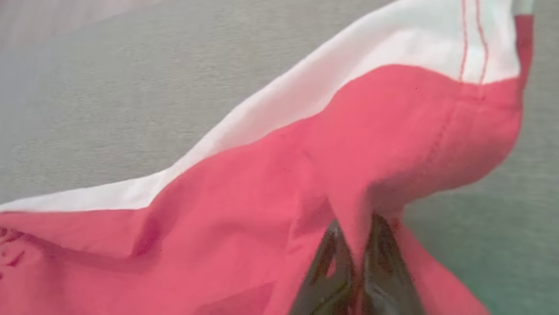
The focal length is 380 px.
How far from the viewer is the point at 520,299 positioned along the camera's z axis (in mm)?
129

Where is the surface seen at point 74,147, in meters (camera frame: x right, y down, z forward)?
(-0.156, -0.006, 0.325)

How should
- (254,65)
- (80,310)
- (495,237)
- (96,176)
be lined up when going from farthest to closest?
(96,176)
(254,65)
(80,310)
(495,237)

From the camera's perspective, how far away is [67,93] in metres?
0.37

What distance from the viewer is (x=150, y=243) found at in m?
0.19

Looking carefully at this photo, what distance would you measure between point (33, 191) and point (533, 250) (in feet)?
1.16

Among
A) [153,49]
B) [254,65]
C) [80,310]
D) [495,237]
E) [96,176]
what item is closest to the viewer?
[495,237]

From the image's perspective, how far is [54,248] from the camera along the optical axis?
0.22 metres

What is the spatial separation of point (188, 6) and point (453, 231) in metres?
0.29

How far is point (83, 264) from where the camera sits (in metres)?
0.21

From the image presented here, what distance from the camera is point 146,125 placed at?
28.9cm

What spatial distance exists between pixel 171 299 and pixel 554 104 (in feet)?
0.63

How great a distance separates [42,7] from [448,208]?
1.67 m

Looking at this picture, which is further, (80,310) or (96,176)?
(96,176)

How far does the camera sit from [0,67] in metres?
0.49

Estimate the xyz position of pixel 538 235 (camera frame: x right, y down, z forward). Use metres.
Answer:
(0.105, 0.031, 0.134)

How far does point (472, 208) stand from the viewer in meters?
0.15

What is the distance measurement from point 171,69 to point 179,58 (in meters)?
0.01

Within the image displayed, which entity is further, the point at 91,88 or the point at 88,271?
the point at 91,88

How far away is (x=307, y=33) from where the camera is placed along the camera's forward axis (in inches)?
9.84

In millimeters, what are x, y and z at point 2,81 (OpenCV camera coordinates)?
(-296, -80, 468)

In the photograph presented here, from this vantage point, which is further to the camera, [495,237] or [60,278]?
[60,278]

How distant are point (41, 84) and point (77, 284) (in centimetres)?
27.2
